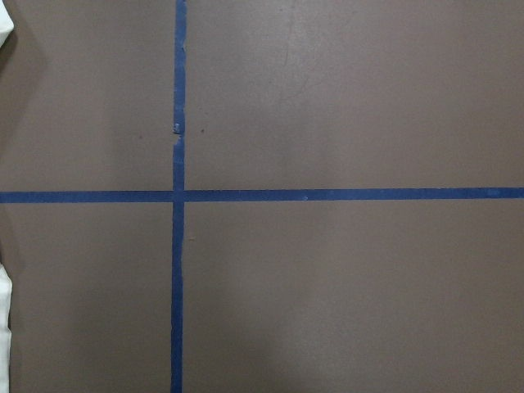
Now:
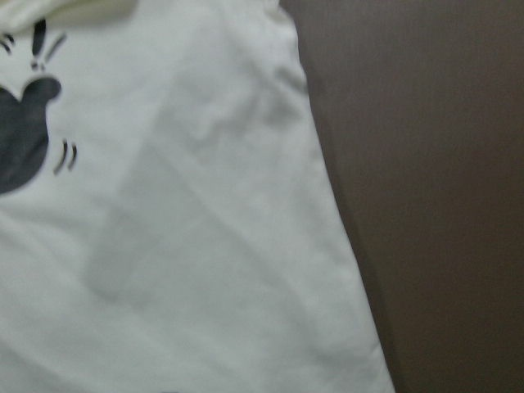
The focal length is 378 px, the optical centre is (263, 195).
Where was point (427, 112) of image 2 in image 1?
[84, 360]
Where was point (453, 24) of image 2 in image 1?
[113, 305]
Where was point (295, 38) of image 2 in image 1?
[9, 292]
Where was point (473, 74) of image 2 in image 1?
[117, 342]
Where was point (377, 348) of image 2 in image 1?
out of view
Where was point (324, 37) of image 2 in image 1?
[31, 294]
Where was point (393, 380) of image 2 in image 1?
out of view
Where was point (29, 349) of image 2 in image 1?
out of view
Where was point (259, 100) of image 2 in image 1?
out of view
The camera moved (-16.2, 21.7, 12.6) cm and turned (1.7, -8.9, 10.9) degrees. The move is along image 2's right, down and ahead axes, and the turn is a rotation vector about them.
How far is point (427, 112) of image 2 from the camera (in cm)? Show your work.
In image 1: (84, 360)
Lens distortion: small
With the camera's turn undone = (84, 360) rotated by (-1.7, 8.9, -10.9) degrees = (182, 389)
Parallax in y = 389 - 112 = 277 px
Pixels from centre = 389 - 195 = 194 px
Depth = (focal length * move down - pixels from centre * move ahead) / parallax = (378 * 21.7 - 194 * 12.6) / 277 = (8202.6 - 2444.4) / 277 = 5758.2 / 277 = 20.8 cm
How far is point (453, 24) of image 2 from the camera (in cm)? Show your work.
In image 1: (113, 305)
Lens distortion: small
With the camera's turn undone = (113, 305) rotated by (-1.7, 8.9, -10.9) degrees = (199, 332)
Parallax in y = 332 - 24 = 308 px
Pixels from centre = 332 - 195 = 137 px
Depth = (focal length * move down - pixels from centre * move ahead) / parallax = (378 * 21.7 - 137 * 12.6) / 308 = (8202.6 - 1726.2) / 308 = 6476.4 / 308 = 21.0 cm
